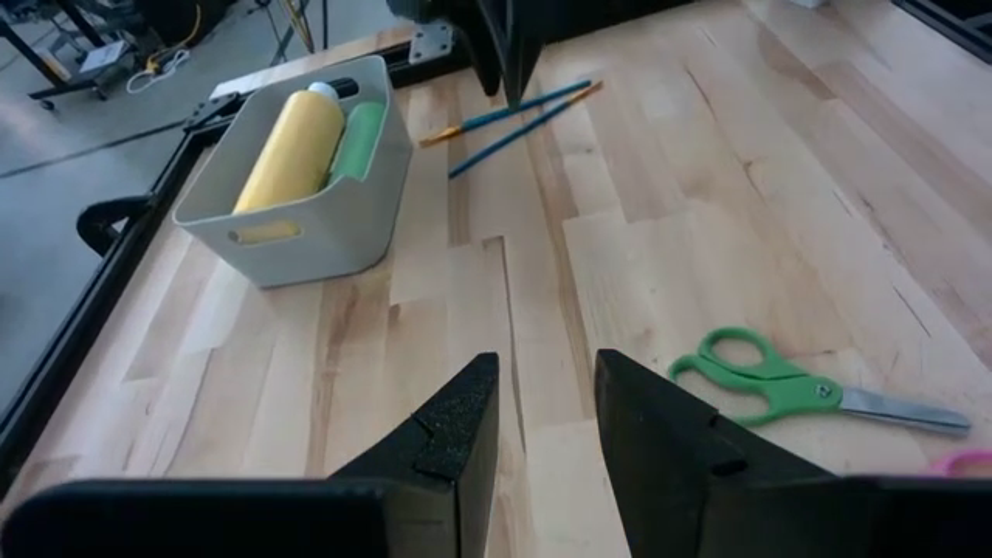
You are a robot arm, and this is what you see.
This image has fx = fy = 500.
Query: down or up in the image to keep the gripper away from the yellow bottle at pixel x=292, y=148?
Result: down
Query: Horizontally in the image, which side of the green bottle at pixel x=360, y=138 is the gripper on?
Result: right
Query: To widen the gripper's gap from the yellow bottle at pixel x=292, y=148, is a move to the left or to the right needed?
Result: right
